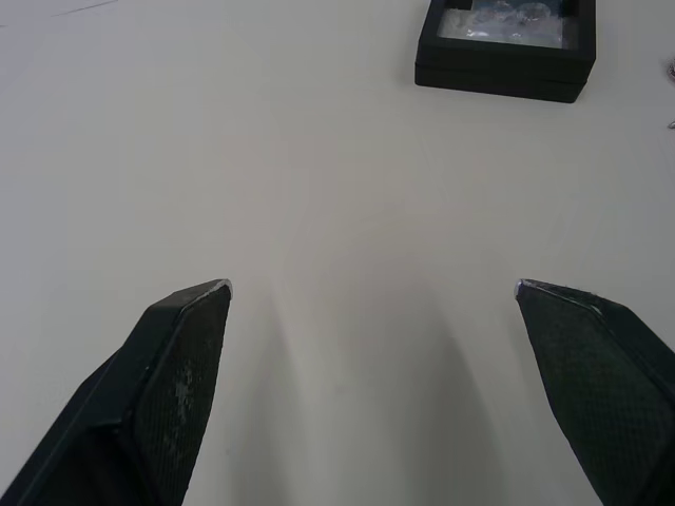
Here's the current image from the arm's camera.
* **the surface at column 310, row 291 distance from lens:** 6 inches
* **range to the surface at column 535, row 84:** 7 inches
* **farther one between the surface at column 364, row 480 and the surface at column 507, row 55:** the surface at column 507, row 55
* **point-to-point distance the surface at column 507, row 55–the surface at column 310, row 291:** 5 inches
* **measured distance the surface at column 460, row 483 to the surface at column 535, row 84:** 6 inches
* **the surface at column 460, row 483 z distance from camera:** 4 inches
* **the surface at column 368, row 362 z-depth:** 5 inches
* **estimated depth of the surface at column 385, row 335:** 5 inches
